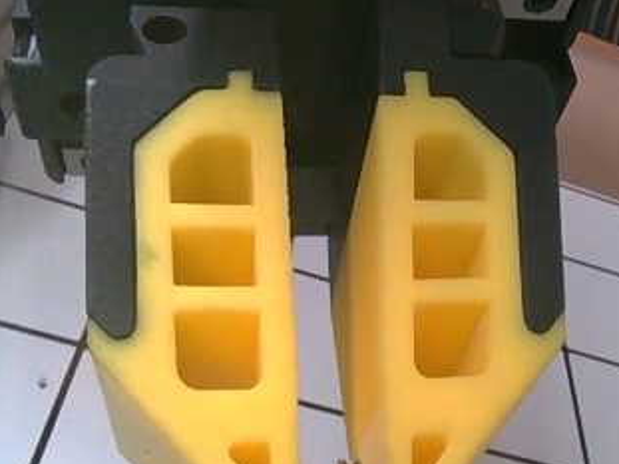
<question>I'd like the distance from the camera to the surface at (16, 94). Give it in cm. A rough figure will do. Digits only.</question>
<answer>14</answer>
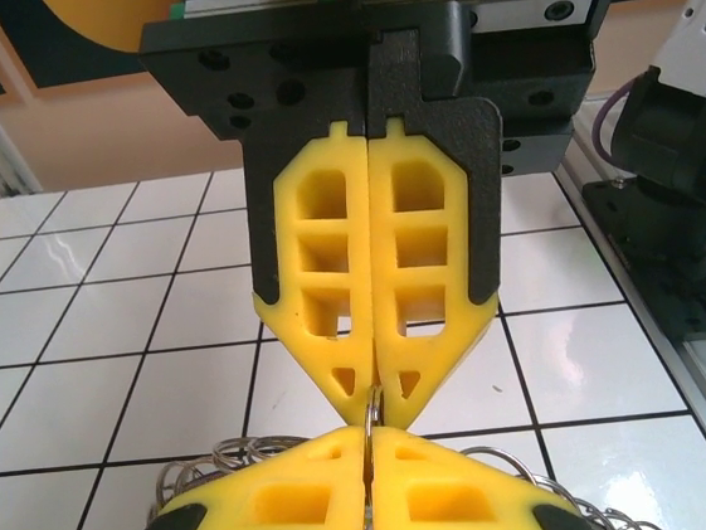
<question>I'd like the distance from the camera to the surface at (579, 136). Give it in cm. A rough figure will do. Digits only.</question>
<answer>58</answer>
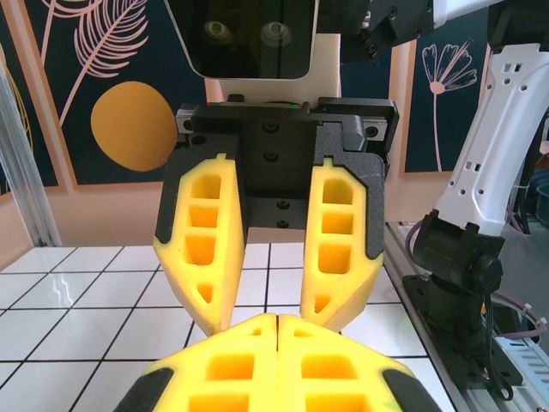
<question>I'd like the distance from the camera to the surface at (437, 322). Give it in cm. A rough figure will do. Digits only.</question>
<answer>43</answer>
